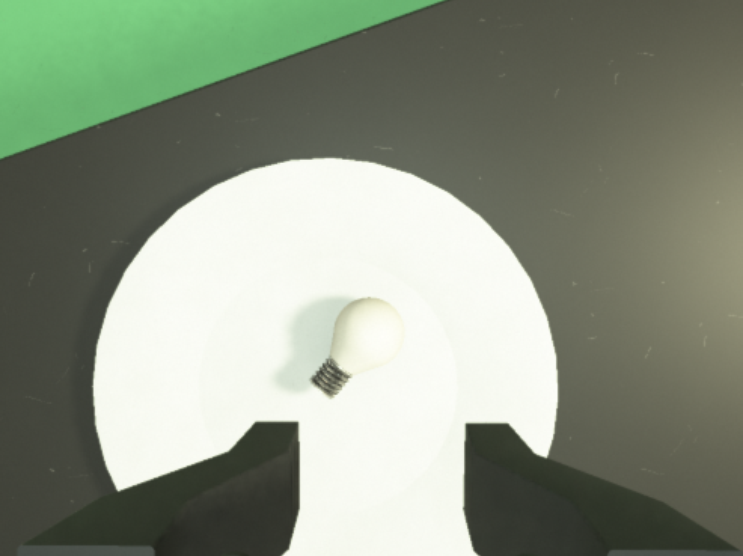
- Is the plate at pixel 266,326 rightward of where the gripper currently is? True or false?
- False
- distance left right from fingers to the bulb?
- Should be 12 mm to the left.
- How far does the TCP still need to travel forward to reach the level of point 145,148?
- 243 mm ahead.
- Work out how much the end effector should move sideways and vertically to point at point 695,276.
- Shift 172 mm to the right and 7 mm up.
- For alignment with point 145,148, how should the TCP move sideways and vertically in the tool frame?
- 129 mm to the left and 77 mm up.
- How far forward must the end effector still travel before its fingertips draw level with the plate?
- Still 232 mm.
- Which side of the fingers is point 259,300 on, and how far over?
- 67 mm to the left, approximately.
